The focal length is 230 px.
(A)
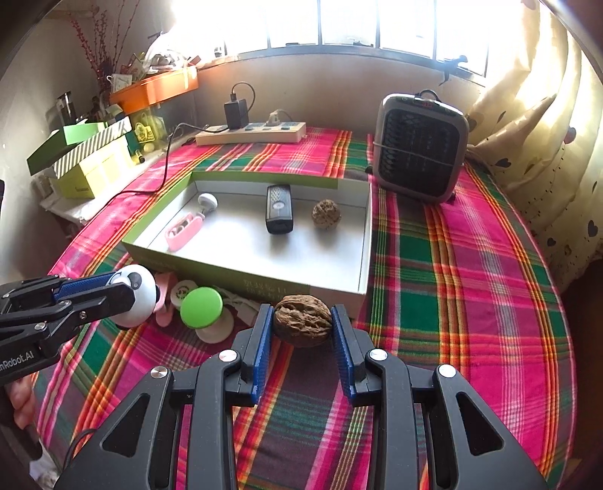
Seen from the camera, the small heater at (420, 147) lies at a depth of 0.226 m.
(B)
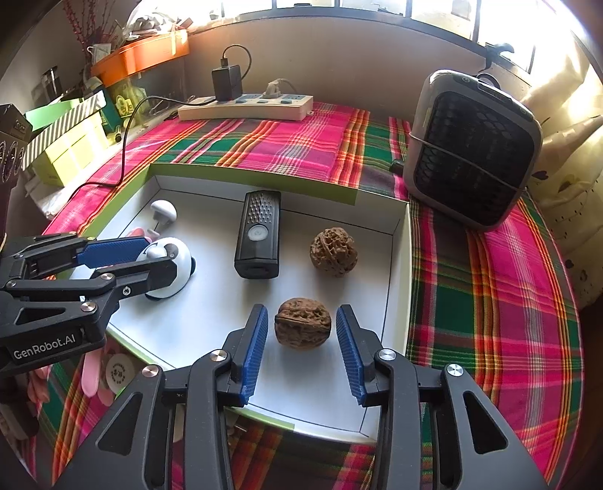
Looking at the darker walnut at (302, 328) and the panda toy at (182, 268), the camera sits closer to the darker walnut.
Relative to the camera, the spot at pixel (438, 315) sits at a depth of 0.134 m.
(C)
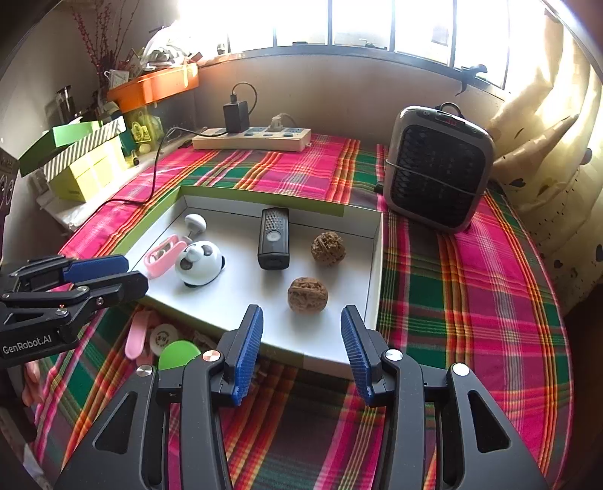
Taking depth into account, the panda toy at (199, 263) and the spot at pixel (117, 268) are 0.074 m apart.
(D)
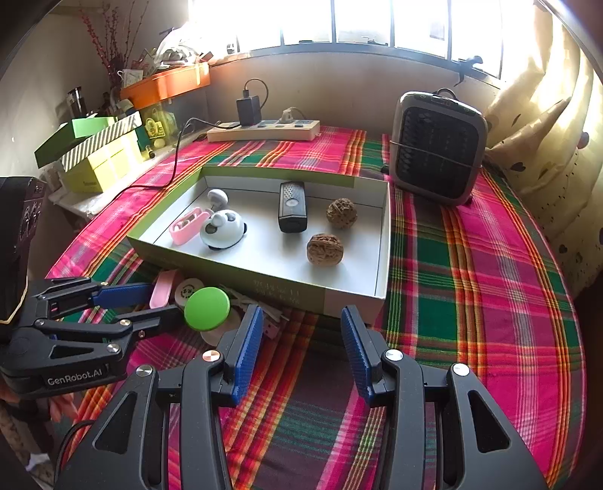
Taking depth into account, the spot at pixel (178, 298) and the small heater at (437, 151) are 0.296 m apart.
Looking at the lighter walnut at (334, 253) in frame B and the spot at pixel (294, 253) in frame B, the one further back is the spot at pixel (294, 253) in frame B.
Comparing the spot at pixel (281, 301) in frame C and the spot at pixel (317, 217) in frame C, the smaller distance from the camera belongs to the spot at pixel (281, 301) in frame C.
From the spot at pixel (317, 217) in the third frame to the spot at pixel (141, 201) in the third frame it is 0.285 m.
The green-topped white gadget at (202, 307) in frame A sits 0.148 m from the camera.
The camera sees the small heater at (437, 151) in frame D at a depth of 0.212 m.
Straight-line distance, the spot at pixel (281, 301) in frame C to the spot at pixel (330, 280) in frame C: 0.046 m.
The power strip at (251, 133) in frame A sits 0.430 m from the camera.
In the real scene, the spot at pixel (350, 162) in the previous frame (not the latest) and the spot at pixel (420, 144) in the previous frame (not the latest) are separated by 0.182 m, point to point.
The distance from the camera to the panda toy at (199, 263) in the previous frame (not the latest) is 0.188 m.
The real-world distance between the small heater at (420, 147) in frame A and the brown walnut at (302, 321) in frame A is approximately 0.243 m.
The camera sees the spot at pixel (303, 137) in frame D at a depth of 0.412 m.
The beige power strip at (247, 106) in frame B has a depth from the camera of 0.314 m.
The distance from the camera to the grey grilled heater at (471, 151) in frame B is 0.132 m.
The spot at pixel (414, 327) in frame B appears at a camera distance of 0.130 m.
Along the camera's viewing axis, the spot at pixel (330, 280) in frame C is 0.197 m out.
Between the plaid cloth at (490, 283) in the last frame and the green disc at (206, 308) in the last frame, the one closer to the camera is the green disc.
